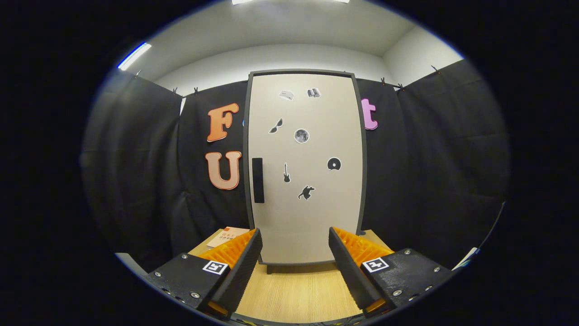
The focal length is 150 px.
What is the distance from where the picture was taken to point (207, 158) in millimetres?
1079

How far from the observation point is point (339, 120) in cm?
43.0

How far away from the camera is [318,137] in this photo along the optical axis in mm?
435

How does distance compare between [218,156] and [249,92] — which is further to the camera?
[218,156]

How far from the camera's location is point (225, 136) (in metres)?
1.057

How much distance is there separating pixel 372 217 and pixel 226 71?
201.9 centimetres

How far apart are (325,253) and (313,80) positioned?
0.720 metres

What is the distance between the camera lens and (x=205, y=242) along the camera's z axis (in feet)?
2.245

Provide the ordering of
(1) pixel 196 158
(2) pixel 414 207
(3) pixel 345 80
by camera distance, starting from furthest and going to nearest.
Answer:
(1) pixel 196 158
(2) pixel 414 207
(3) pixel 345 80

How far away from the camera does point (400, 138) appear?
904mm

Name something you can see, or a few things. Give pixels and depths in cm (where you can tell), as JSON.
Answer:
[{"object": "light wooden table", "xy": [294, 290]}, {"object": "shoe cabinet", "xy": [306, 167], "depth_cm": 44.1}, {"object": "dark vertical handle", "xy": [258, 179], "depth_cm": 42.1}]

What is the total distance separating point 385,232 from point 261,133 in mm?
1233

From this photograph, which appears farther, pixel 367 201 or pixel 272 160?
pixel 367 201

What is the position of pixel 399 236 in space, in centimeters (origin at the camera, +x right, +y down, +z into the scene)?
(92.6, 67.1, 91.1)

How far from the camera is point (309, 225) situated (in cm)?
45.5

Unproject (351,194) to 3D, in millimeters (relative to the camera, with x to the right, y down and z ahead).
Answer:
(187, 94, 443)

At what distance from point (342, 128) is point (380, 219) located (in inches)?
37.85

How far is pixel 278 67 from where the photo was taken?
1012 mm
